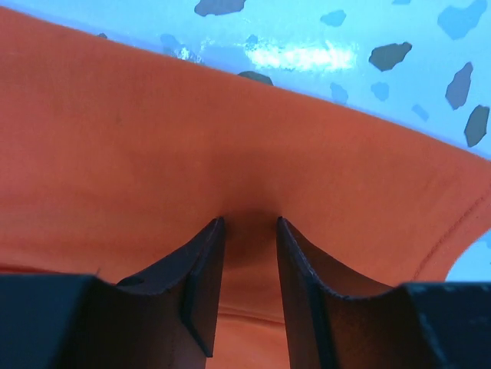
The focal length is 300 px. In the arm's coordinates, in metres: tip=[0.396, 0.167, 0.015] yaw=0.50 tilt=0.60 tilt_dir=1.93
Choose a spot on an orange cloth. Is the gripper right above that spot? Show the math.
Orange cloth: at (154, 154)
Going straight down, the gripper lands at: (247, 218)
Gap right in the picture ≈ -0.045 m
Gap up in the picture ≈ 0.034 m
Picture right, in the arm's axes = (cos(yaw), sin(yaw)) = (cos(0.50), sin(0.50)) = (0.878, 0.479)
Picture up, in the arm's axes = (-sin(yaw), cos(yaw)) = (-0.479, 0.878)
Move = gap right × picture right + gap up × picture up = -0.045 × (0.878, 0.479) + 0.034 × (-0.479, 0.878) = (-0.056, 0.008) m
New position = tip + move = (0.396, 0.167) + (-0.056, 0.008) = (0.340, 0.175) m
Length of the move = √((-0.056)² + 0.008²) = 0.057 m
Lined up (within 0.02 m)? 0.057 ≥ 0.02, so no
